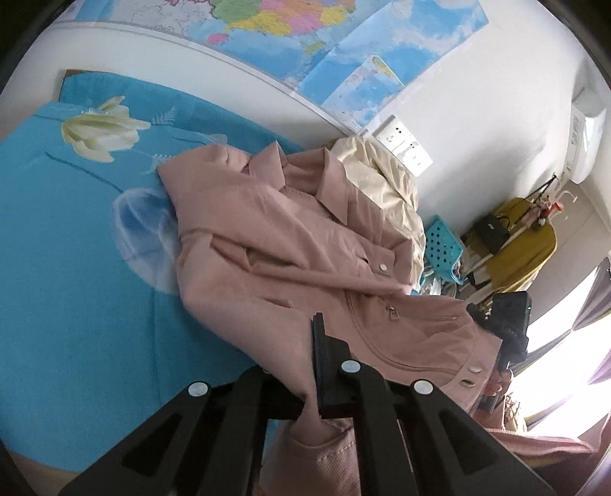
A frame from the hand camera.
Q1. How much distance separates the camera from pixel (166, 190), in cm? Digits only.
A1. 24.5

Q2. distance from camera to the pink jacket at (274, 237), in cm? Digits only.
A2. 27.0

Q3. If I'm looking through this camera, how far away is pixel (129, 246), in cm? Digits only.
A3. 18.1

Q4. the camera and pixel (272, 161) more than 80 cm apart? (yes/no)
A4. no

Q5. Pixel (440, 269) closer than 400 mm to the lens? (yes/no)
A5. no

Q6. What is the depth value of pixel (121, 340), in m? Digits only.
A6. 0.136

